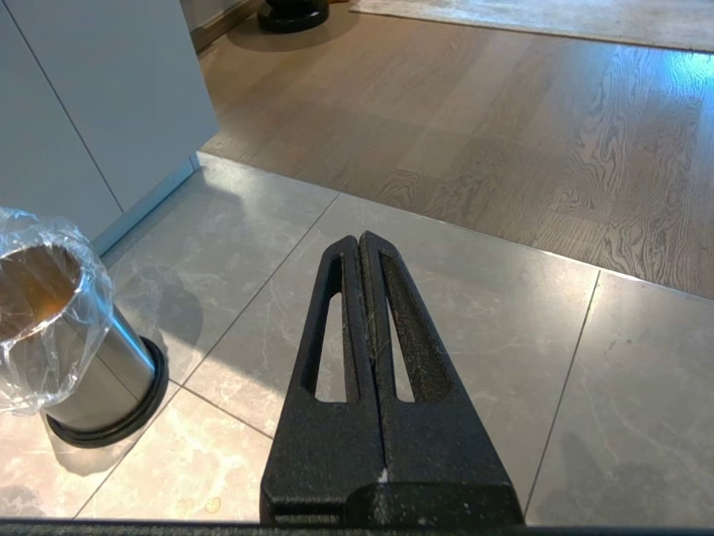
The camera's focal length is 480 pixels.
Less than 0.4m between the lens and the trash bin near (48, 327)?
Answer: nope
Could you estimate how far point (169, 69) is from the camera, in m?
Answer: 1.015
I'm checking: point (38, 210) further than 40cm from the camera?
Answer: yep
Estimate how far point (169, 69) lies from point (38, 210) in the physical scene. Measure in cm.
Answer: 41.0
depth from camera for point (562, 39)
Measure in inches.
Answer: 63.9
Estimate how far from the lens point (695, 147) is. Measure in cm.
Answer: 122.1
